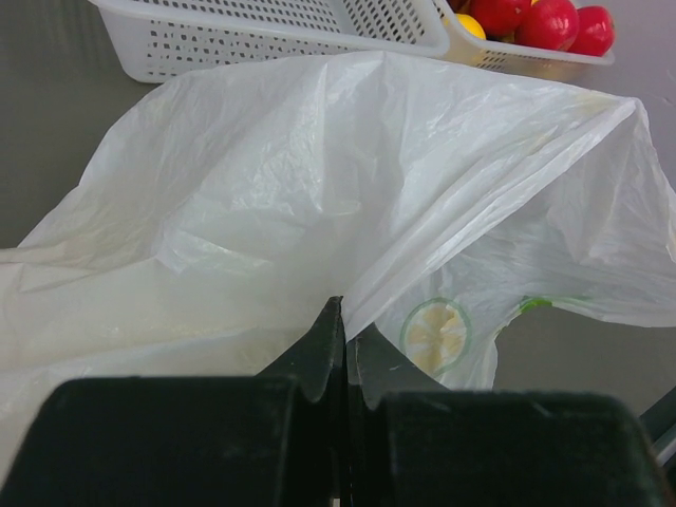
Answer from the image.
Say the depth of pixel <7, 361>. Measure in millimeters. 224mm
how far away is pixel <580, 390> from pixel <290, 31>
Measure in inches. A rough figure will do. 18in
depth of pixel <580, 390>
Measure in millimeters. 446mm
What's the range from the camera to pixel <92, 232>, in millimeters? 253mm
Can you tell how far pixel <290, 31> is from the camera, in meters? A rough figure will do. 0.34m
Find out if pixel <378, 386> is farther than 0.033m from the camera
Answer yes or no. Yes
